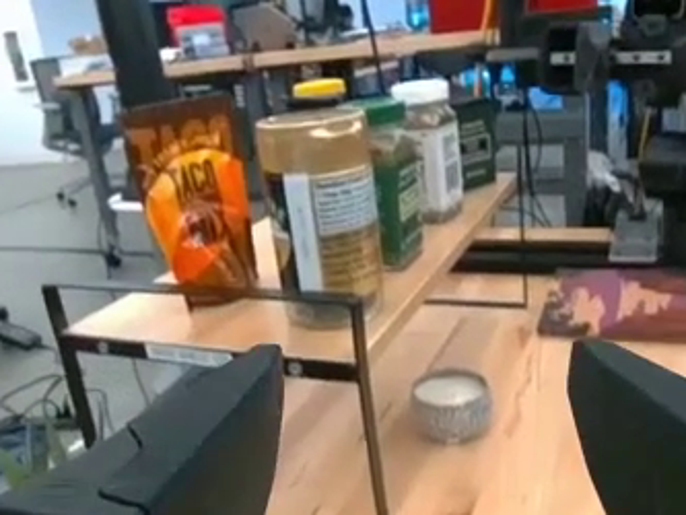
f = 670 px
distance left right from fingers to the orange packet in millimeters? Roughly is fine. Tell me briefly.
123mm left to line up with the orange packet.
What is the separation between the fingertips and the green-lidded jar @ (396,161) in millimeters? Roughly is fine. Tell me briefly.
About 315mm.
would 700mm of forward travel leave the gripper short of the orange packet
Write 1 for yes and 0 for no.
0
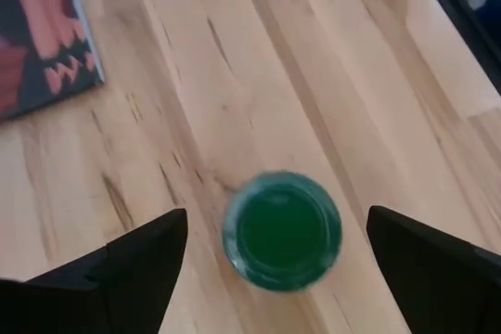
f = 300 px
What is the separation between the fingertips and the green lid in millimeters? Roughly is fine. Tell me briefly.
About 2mm.
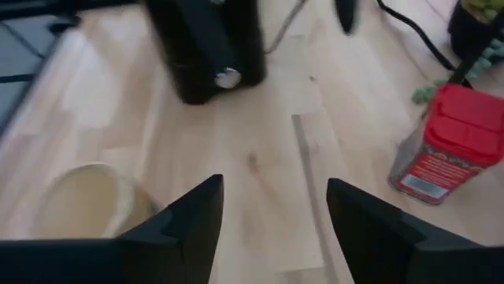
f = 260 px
What is the separation between the fingertips and the red-lidded spice jar in millimeters? Roughly is fine. Tell me briefly.
About 143mm.
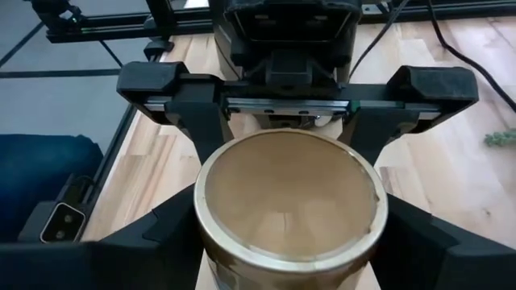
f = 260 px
What is the separation between the fingertips and the lid in millimeters? Roughly is fine. Tell me briefly.
About 23mm.
